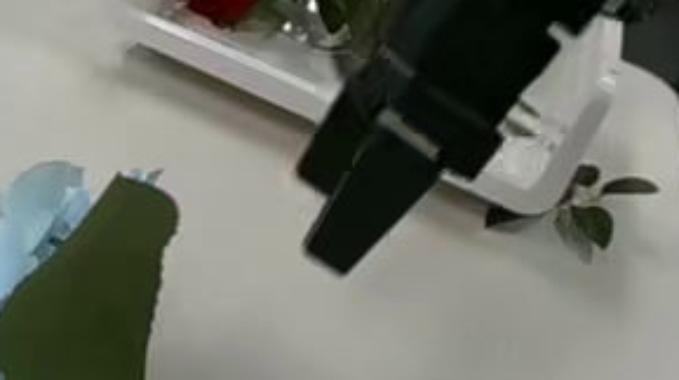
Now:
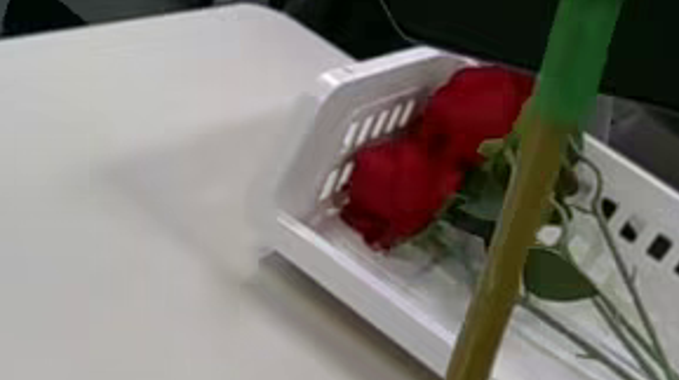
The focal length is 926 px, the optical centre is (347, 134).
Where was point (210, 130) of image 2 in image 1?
out of view
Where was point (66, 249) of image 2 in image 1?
out of view
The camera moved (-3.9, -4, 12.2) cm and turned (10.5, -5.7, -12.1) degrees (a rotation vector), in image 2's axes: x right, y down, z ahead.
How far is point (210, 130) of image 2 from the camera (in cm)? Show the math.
Same point in image 1: out of view, so can't triangulate
Depth ≈ 70.2 cm
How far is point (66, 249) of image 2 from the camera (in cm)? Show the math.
Same point in image 1: out of view, so can't triangulate
Depth ≈ 50.7 cm
